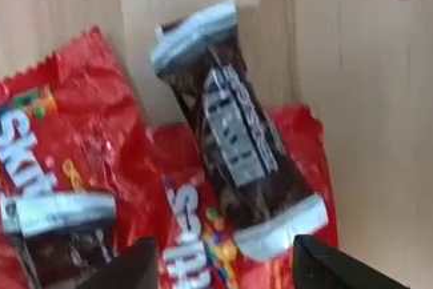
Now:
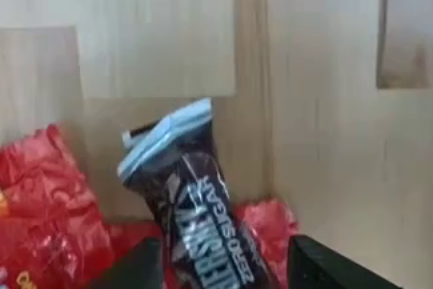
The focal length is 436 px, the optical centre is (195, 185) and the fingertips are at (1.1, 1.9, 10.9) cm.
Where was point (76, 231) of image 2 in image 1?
[115, 124]
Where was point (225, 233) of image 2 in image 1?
[249, 119]
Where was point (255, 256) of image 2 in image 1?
[278, 144]
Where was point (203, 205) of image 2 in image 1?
[228, 91]
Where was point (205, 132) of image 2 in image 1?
[231, 34]
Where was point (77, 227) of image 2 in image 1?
[116, 121]
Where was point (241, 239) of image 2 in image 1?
[264, 126]
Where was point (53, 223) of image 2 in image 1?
[95, 118]
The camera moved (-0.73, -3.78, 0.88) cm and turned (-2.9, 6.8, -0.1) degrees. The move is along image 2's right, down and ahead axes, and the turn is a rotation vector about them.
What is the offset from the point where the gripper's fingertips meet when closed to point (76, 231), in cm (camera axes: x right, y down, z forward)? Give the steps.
Same point in image 1: (115, 124)
Lens distortion: small
With the camera's turn undone = (115, 124) rotated by (2.9, -6.8, 0.1) degrees = (59, 99)
Parallax in y = 99 − 231 = -132 px
Pixels from centre = 99 − 185 = -86 px
Depth = (focal length × move down − pixels from centre × move ahead) ÷ parallax = (436 × (-3.78) − (-86) × 0.88) ÷ (-132) = (-1648.08 − (-75.68)) ÷ (-132) = -1572.4 ÷ (-132) = 11.9 cm
Right of the camera = (x − centre x) × depth ÷ focal length = (76 − 195) × 11.9 ÷ 436 = -3.2 cm
Down from the camera = (y − centre y) × depth ÷ focal length = (231 − 185) × 11.9 ÷ 436 = 1.3 cm
From the fingertips = (right, down, depth) − fingertips = (-3.2, 1.3, 11.9) − (1.1, 1.9, 10.9) = (-4.3, -0.6, 1.0) cm
Between the fingers? maybe
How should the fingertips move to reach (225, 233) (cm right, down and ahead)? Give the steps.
Same point in image 1: (249, 119)
Lens distortion: small
With the camera's turn undone = (249, 119) rotated by (2.9, -6.8, 0.1) degrees = (197, 97)
Parallax in y = 97 − 233 = -136 px
Pixels from centre = 97 − 185 = -88 px
Depth = (focal length × move down − pixels from centre × move ahead) ÷ parallax = (436 × (-3.78) − (-88) × 0.88) ÷ (-136) = (-1648.08 − (-77.44)) ÷ (-136) = -1570.64 ÷ (-136) = 11.5 cm
Right of the camera = (x − centre x) × depth ÷ focal length = (225 − 195) × 11.5 ÷ 436 = 0.8 cm
Down from the camera = (y − centre y) × depth ÷ focal length = (233 − 185) × 11.5 ÷ 436 = 1.3 cm
From the fingertips = (right, down, depth) − fingertips = (0.8, 1.3, 11.5) − (1.1, 1.9, 10.9) = (-0.3, -0.6, 0.6) cm
Between the fingers? maybe
